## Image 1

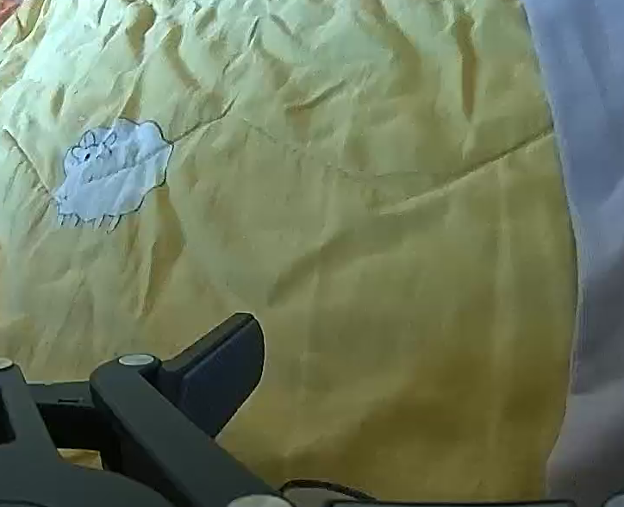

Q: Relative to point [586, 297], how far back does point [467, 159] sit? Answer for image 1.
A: Roughly 0.053 m.
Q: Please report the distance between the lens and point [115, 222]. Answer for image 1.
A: The depth is 0.266 m.
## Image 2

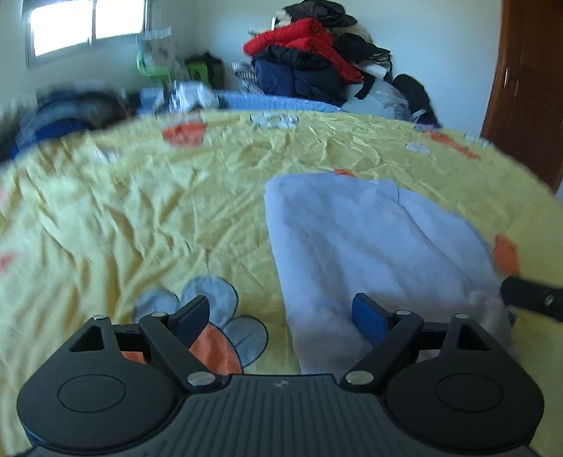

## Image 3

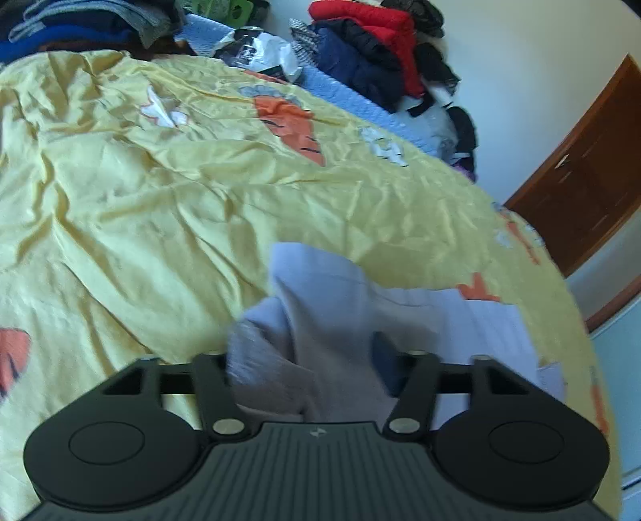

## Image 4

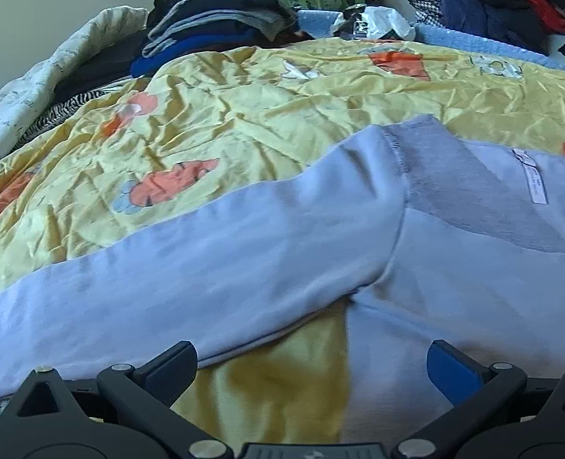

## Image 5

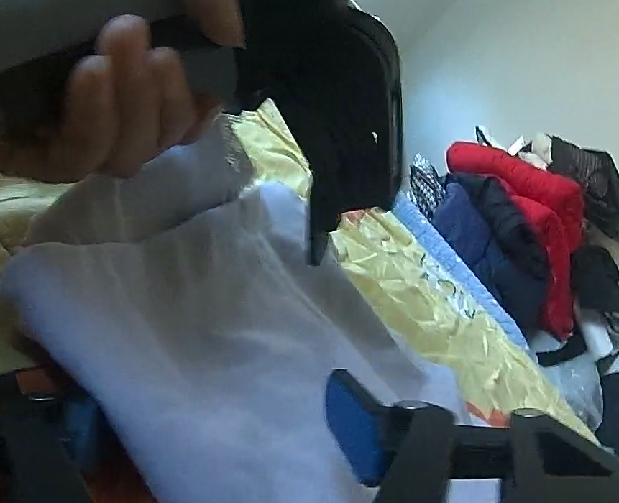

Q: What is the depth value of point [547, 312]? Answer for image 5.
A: Approximately 1.582 m.
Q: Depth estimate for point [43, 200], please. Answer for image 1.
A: I'd say 0.295 m.
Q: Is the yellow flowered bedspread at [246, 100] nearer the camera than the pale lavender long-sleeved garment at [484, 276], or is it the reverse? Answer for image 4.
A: The closer one is the pale lavender long-sleeved garment.
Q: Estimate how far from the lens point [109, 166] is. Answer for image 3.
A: It's 0.159 m away.
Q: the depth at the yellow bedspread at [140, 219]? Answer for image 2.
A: Close to 0.247 m.
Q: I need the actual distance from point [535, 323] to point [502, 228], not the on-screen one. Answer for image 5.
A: About 0.353 m.
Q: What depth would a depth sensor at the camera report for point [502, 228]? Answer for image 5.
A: Around 1.497 m.
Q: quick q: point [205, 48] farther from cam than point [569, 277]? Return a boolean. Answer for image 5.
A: false
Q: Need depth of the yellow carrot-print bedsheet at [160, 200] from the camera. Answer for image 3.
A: Maybe 0.169 m.
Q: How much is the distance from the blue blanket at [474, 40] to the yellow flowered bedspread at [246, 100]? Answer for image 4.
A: ~0.572 m
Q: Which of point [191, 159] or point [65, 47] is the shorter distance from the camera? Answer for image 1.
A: That's point [191, 159].
